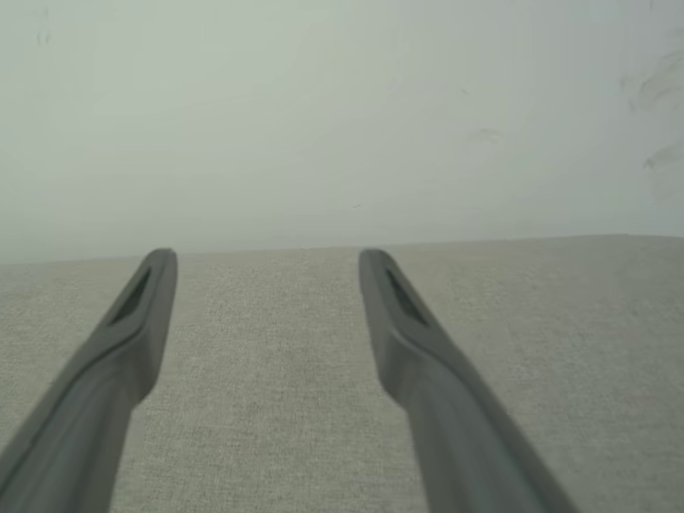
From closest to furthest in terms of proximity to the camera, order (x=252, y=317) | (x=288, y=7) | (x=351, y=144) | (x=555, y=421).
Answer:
(x=555, y=421), (x=252, y=317), (x=288, y=7), (x=351, y=144)

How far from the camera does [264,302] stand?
390mm

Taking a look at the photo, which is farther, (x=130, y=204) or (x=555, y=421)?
(x=130, y=204)

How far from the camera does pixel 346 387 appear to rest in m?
0.301

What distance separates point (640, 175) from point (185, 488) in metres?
0.626

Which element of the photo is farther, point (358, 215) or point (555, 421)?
point (358, 215)

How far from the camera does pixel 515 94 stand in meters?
0.571

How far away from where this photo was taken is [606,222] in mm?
648

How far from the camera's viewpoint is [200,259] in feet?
1.582

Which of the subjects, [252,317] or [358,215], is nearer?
[252,317]

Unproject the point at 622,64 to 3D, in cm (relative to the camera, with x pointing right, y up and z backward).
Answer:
(31.1, 21.6, -55.5)

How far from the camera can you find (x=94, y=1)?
507 millimetres

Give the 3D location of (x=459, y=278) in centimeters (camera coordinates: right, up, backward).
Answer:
(9.9, -1.8, -41.8)

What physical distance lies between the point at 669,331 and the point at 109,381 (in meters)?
0.385

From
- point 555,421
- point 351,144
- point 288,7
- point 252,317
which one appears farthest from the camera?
point 351,144

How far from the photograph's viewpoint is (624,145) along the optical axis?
601 millimetres

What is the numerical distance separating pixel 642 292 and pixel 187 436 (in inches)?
13.99

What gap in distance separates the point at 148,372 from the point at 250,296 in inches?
12.64

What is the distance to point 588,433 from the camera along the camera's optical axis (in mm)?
275

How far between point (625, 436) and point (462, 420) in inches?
9.92

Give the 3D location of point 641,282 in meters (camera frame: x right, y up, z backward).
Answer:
(0.238, -0.020, -0.410)

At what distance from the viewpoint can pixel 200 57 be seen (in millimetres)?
541

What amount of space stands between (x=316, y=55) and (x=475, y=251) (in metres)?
0.292
